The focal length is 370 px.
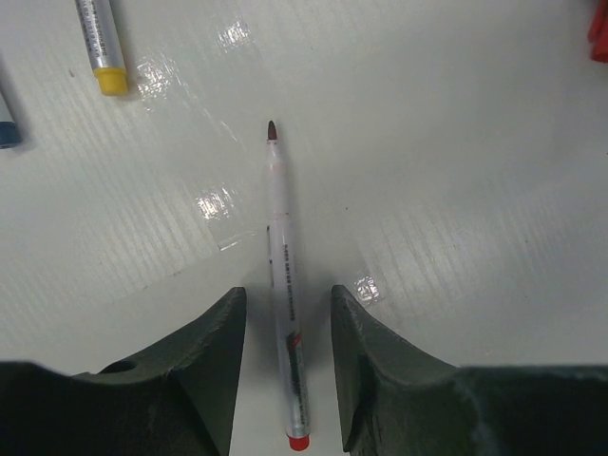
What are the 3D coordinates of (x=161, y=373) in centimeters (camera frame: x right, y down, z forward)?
(-2.6, 2.5, 6.5)

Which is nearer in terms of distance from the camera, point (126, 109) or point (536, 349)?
point (126, 109)

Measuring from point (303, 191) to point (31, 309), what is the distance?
12.1cm

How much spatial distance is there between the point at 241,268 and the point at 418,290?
7.2 centimetres

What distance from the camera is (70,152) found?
0.455 ft

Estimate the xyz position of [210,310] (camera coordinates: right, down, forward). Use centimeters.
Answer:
(-3.0, 2.4, 11.3)

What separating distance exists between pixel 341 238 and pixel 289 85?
6.1 cm

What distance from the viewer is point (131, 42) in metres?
0.132

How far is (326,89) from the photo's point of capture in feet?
0.449

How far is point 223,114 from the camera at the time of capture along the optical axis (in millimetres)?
137

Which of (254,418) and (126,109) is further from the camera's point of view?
(254,418)

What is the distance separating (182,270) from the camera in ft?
0.484

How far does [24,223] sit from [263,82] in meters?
0.108

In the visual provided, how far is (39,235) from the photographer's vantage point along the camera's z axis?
0.144m

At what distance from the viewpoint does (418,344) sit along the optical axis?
15.6 centimetres

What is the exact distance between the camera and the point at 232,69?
0.135 meters

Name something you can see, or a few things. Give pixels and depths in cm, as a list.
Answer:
- red pen (282,286): 14.8 cm
